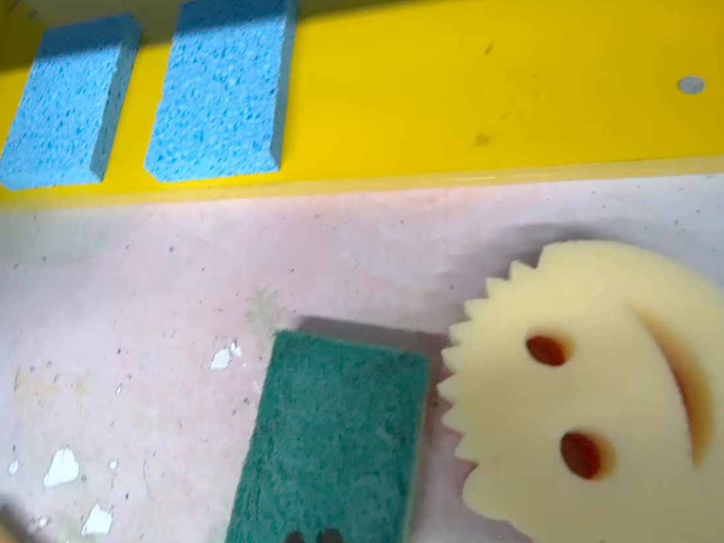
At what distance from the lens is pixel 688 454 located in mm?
147

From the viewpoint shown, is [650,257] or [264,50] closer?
[650,257]

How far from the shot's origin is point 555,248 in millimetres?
179

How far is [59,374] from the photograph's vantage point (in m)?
0.230

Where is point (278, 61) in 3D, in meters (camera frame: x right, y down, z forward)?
(-0.049, -0.109, 0.251)

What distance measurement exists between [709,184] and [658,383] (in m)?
0.110

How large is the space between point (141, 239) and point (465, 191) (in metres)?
0.187

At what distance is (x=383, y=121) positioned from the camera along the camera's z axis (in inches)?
9.64

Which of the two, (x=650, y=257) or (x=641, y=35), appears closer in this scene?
(x=650, y=257)

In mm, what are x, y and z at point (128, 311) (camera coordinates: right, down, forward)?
(-135, 22, 238)

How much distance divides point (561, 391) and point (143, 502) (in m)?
0.189

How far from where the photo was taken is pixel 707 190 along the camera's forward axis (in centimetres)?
21.9

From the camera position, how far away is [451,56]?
25.3cm

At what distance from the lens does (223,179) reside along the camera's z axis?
9.90 inches

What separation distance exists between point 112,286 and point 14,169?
101mm

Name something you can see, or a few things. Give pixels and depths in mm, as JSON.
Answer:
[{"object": "dark green sponge", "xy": [328, 435], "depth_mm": 180}, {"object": "counter", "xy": [76, 298], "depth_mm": 246}]

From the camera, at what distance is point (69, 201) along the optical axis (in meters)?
0.271

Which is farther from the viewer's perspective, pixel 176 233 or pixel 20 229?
pixel 20 229
